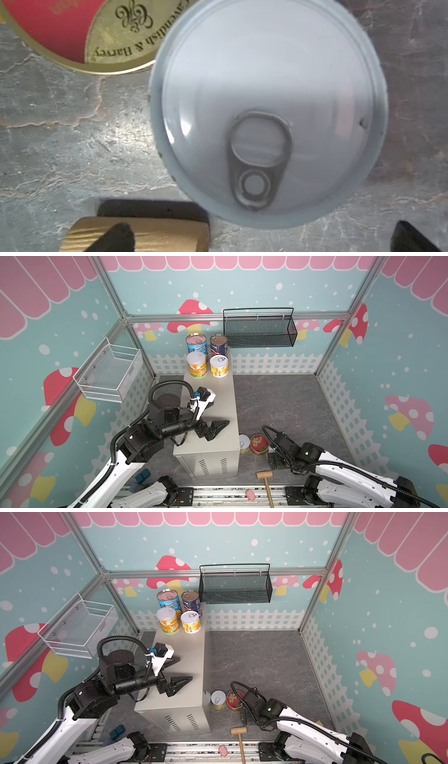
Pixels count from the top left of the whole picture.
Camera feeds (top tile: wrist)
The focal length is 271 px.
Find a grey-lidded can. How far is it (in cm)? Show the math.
Location: (268, 103)
Edges: (150, 109), (387, 97)
Size in pixels = sqrt((387 - 150)**2 + (109 - 97)**2) = 237 px
Real size ~ 7.6 cm
Depth = focal length * real size / size in pixels = 271 * 7.6 / 237 = 8.7 cm
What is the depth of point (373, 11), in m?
0.137
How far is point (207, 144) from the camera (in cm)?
9.0
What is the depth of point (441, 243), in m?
0.154
